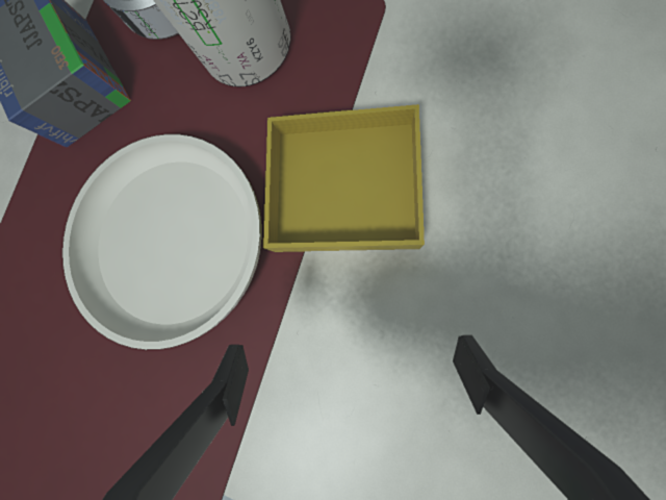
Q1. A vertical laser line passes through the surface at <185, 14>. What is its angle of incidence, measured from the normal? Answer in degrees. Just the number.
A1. 90

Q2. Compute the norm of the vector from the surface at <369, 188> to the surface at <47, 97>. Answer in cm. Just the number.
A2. 24.4

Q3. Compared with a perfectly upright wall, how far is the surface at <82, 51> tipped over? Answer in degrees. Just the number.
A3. 1

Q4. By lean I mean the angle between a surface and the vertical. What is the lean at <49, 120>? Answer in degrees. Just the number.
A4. 0

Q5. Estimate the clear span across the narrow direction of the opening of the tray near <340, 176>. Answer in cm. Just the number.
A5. 8.6

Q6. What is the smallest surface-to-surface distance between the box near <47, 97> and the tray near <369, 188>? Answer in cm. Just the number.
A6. 13.6

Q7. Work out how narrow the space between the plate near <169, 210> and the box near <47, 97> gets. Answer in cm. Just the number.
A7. 5.2

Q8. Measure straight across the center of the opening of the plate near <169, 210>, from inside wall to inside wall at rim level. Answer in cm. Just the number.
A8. 14.4

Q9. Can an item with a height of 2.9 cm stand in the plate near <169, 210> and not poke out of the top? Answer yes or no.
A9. no

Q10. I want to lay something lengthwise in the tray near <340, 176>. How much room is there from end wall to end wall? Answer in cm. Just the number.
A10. 9.7

